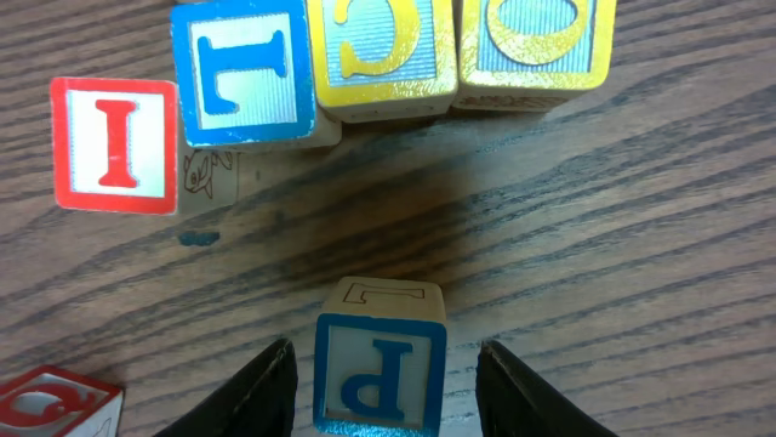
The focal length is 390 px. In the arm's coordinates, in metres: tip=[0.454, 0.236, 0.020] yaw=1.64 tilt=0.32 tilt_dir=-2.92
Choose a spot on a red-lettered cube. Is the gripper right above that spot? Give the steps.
Red-lettered cube: pixel (57, 402)
Going straight down, the gripper lands at: (383, 361)
Gap right in the image ≈ -0.098 m
Gap up in the image ≈ -0.023 m
Image right, in the arm's axes = (cos(yaw), sin(yaw)) = (cos(1.64), sin(1.64)) = (-0.069, 0.998)
Image up, in the arm's axes = (-sin(yaw), cos(yaw)) = (-0.998, -0.069)
Move = gap right * image right + gap up * image up = -0.098 * (-0.069, 0.998) + (-0.023) * (-0.998, -0.069) = (0.030, -0.096) m
Target = tip + move = (0.454, 0.236) + (0.030, -0.096) = (0.484, 0.140) m
Distance to move = sqrt(0.030^2 + (-0.096)^2) = 0.101 m
Lined up (within 0.02 m)? 0.101 >= 0.02, so no
